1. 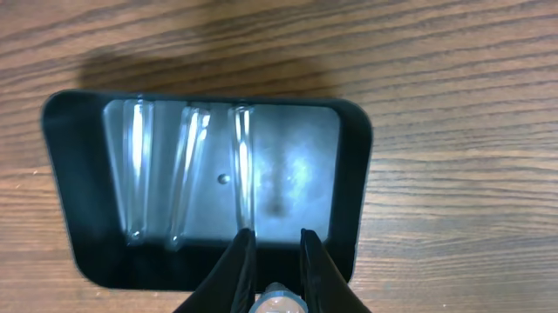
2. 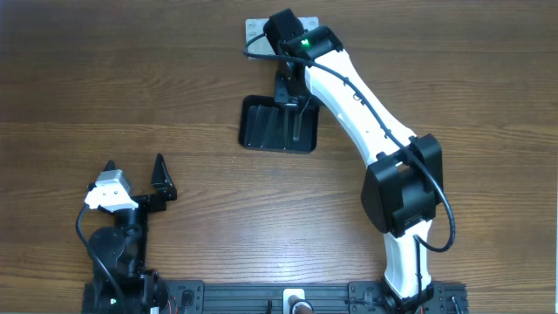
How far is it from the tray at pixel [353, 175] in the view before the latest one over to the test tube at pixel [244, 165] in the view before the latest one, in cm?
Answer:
about 7.6 centimeters
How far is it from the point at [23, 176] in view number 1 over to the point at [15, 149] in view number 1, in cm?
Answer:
about 2.0 centimeters
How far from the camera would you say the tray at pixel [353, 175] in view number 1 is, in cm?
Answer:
about 18.4 centimeters
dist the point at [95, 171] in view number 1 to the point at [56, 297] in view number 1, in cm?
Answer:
about 14.5 centimeters
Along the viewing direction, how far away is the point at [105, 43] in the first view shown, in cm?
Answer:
about 18.4 centimeters
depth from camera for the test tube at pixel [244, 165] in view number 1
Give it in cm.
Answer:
about 20.6 centimeters
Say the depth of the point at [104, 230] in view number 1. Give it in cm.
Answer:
about 20.4 centimeters
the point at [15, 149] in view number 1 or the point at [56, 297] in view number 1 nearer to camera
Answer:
the point at [15, 149] in view number 1
